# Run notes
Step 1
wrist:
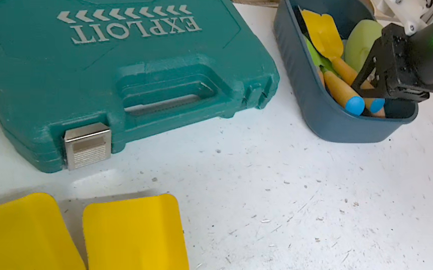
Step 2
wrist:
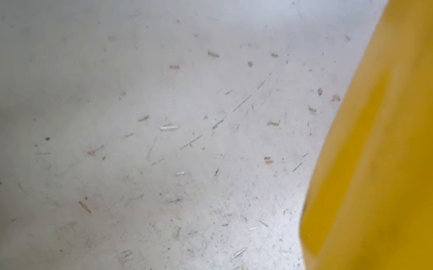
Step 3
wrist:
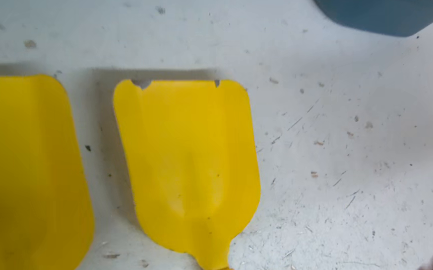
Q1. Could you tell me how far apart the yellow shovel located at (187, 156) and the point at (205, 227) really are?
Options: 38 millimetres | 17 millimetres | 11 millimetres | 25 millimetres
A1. 38 millimetres

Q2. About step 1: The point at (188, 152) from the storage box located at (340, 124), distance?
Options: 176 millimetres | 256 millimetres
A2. 176 millimetres

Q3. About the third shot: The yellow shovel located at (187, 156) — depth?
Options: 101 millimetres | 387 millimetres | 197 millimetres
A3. 197 millimetres

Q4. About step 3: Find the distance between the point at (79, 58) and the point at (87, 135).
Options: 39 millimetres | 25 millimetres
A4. 39 millimetres

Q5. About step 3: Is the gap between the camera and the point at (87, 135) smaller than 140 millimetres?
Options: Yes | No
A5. No

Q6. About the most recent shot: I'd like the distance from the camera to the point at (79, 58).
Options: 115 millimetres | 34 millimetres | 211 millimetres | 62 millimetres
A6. 211 millimetres

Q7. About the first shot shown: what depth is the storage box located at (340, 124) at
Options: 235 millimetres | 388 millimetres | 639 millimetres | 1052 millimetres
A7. 388 millimetres

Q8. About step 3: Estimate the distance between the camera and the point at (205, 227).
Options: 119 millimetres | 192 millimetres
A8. 192 millimetres

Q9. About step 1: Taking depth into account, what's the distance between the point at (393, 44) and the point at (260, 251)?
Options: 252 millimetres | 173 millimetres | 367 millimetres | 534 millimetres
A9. 252 millimetres

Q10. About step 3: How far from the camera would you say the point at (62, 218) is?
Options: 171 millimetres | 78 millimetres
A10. 171 millimetres

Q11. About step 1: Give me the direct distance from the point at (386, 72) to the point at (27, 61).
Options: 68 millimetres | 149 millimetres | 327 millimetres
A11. 327 millimetres

